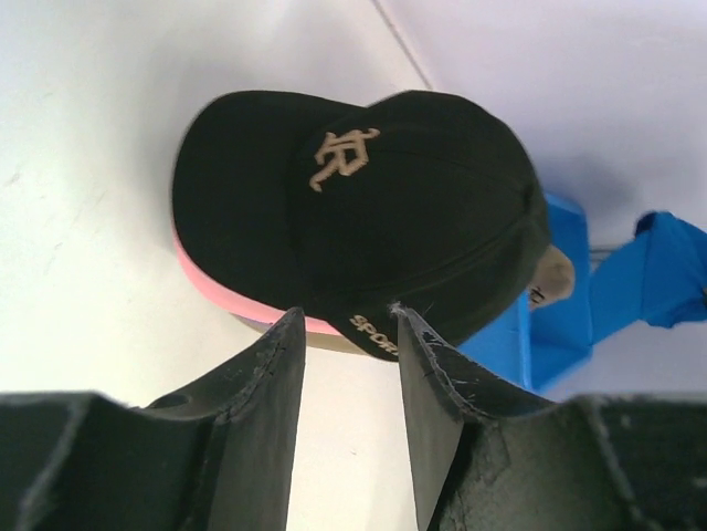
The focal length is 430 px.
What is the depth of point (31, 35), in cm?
27.6
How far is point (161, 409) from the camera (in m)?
0.068
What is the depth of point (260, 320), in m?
0.305
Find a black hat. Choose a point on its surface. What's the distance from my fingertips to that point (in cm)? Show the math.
Where the fingertips would meet: pixel (350, 320), depth ≈ 14.9 cm
Black hat: pixel (365, 211), depth ≈ 24.5 cm
Forward = object depth − fingertip depth = 24.5 − 14.9 = 9.6 cm
Right of the fingertips ≈ 0.7 cm
Down from the fingertips ≈ -4.9 cm
Distance = √(forward² + right² + down²) = √(9.6² + 0.7² + (-4.9)²) = 10.8 cm
